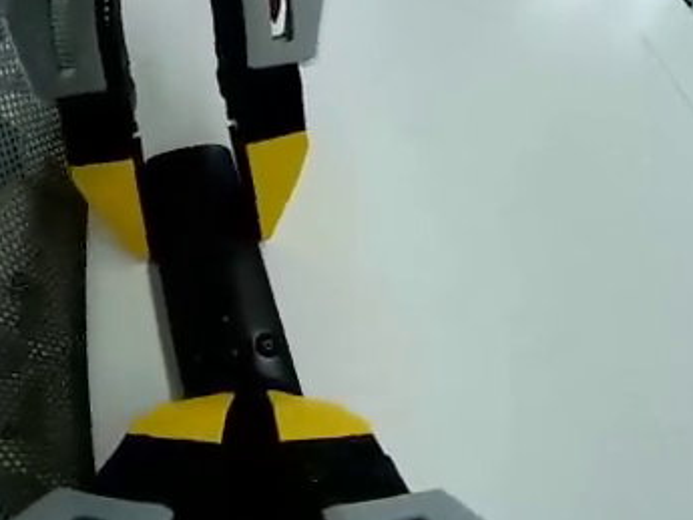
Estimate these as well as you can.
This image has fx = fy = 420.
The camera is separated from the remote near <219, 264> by 14.3 centimetres.
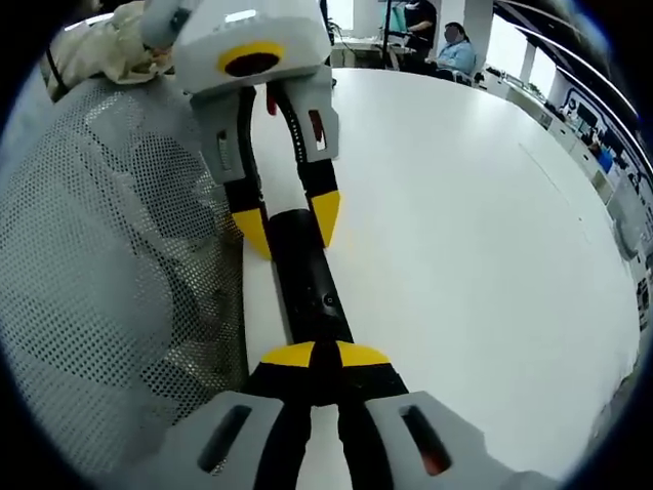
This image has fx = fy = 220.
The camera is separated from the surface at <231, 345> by 14.2 centimetres.
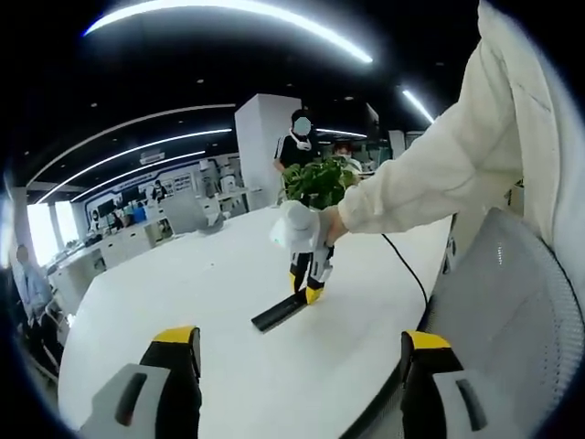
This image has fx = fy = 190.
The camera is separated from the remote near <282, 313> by 34.2 centimetres.
